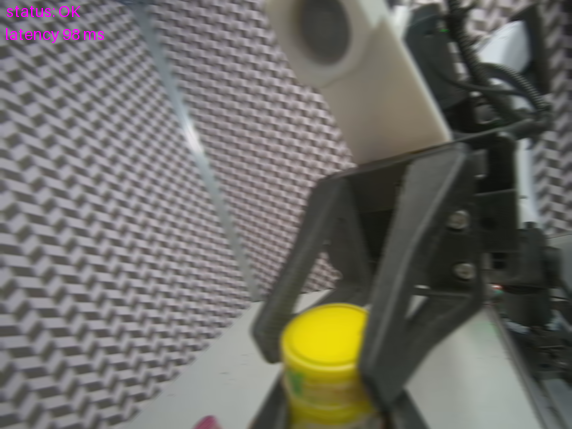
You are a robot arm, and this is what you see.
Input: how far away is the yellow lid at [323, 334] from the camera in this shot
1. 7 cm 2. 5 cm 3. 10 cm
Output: 1
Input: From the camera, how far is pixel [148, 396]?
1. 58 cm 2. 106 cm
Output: 1
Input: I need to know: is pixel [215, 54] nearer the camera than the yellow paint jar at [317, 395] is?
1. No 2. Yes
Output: 1
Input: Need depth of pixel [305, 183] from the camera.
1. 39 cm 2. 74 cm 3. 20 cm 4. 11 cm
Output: 2
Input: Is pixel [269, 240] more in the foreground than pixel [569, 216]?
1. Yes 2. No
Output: 2
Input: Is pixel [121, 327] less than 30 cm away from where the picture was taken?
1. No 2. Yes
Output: 1
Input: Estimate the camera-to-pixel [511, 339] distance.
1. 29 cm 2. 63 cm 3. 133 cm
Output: 1
